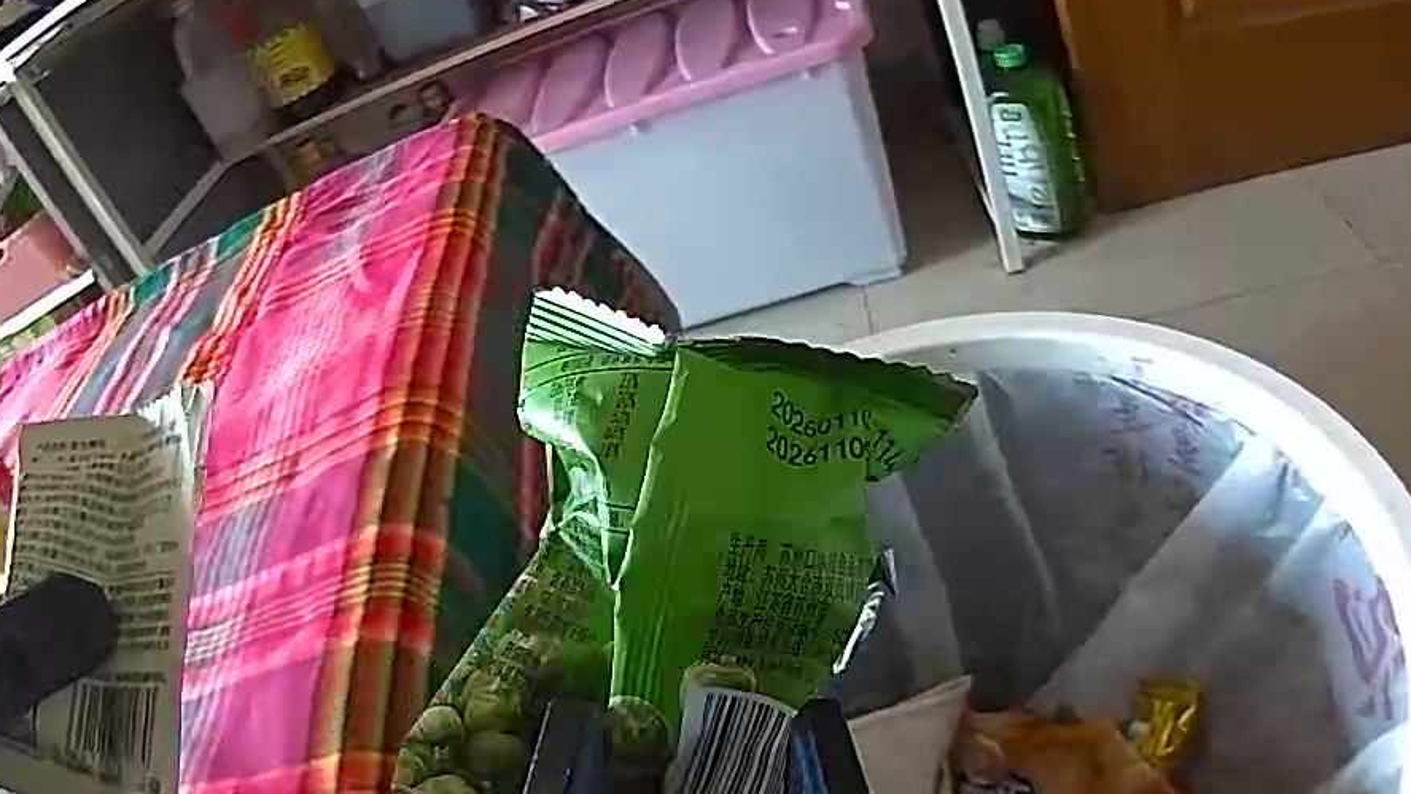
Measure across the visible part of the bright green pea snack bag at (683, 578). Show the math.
True size ~ 5.9 cm
Edges: (620, 791), (755, 338)
Size in the image = sqrt((755 - 620)**2 + (791 - 338)**2) = 473 px
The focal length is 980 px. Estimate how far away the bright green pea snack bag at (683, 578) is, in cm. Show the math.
Distance from the camera = focal length * true size / size in the image = 980 * 5.9 / 473 = 12.2 cm
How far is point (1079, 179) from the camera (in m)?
1.036
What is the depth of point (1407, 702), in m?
0.174
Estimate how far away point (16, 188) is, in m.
1.016
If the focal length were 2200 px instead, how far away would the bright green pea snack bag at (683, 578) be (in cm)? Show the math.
Distance from the camera = focal length * true size / size in the image = 2200 * 5.9 / 473 = 27.4 cm
